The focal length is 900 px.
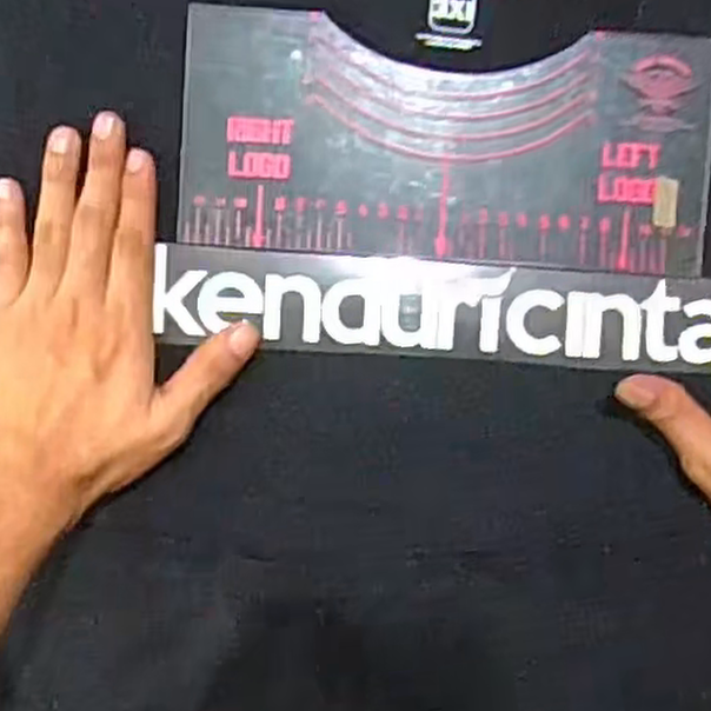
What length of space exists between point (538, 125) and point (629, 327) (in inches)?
4.31

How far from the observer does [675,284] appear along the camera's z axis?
450 mm

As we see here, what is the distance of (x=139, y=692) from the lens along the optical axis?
460 mm

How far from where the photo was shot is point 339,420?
1.497 ft

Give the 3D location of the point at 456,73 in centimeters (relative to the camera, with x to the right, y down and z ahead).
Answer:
(4.9, -13.9, 44.7)

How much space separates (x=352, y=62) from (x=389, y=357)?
14.5 cm

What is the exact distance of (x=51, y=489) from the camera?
15.91 inches

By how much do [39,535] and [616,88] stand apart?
34.1 centimetres

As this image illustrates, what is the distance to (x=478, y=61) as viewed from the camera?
44.9 cm

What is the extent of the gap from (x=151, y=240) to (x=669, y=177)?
0.256 meters

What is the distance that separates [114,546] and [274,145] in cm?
21.9

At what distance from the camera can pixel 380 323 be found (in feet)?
1.477

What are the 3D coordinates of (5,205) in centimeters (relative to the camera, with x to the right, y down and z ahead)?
(-17.0, -7.3, 44.1)

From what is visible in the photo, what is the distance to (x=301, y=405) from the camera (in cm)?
45.6

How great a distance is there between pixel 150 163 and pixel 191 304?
0.071 meters

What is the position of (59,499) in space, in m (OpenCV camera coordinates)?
(-0.133, 0.065, 0.406)

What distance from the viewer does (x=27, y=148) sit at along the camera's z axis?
1.452 ft

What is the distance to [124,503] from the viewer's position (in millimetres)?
464
